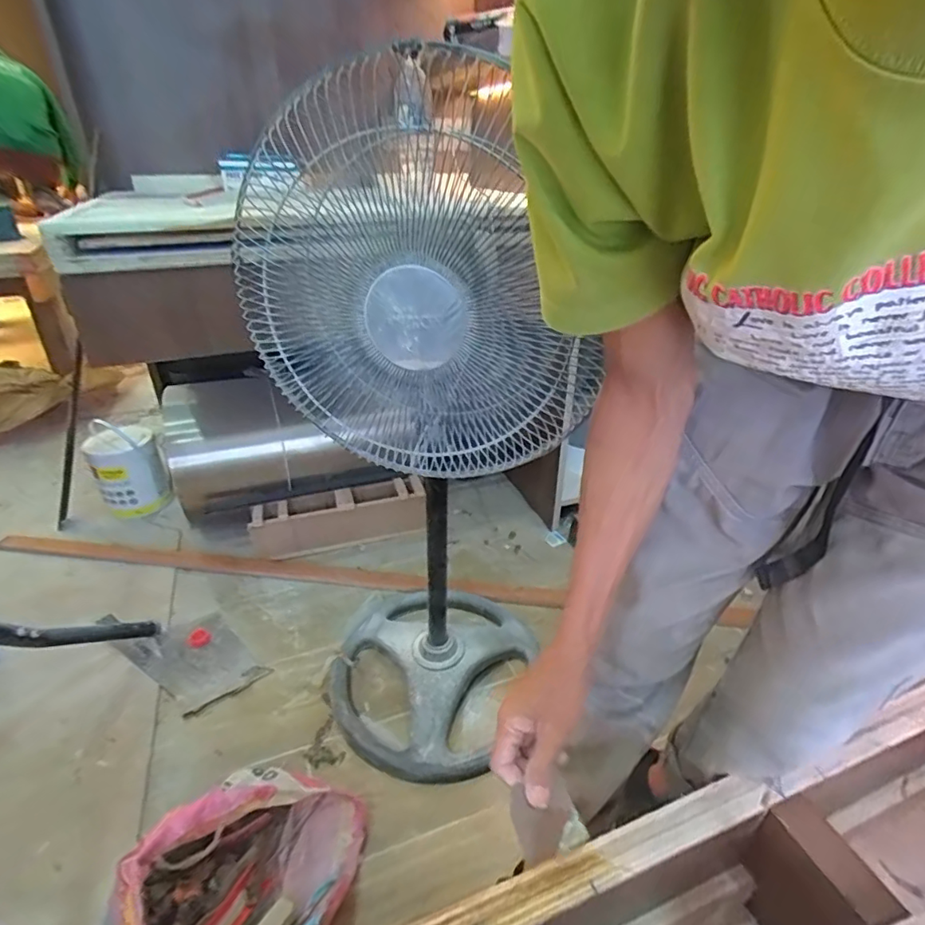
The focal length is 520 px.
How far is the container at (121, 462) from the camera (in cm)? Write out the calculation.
Opposite edges: (102, 419), (136, 517)
Real span ≈ 28.4 cm
Apparent span = sqrt((136 - 102)^2 + (517 - 419)^2) = 104 px
Depth = focal length * real span / apparent span = 520 * 28.4 / 104 = 142.0 cm
